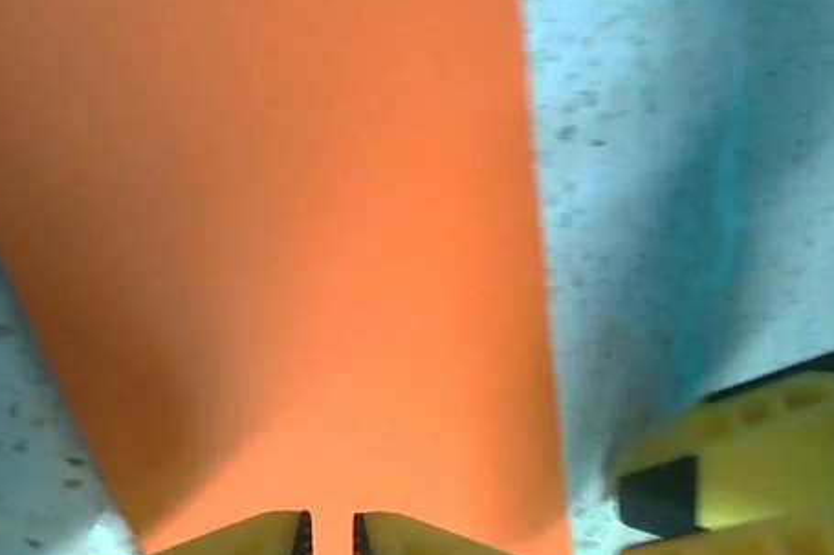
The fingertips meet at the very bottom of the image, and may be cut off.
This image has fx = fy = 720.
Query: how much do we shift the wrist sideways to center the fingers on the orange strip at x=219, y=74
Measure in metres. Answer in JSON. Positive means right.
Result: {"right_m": -0.015}
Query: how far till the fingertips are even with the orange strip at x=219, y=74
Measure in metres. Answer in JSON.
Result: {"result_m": 0.028}
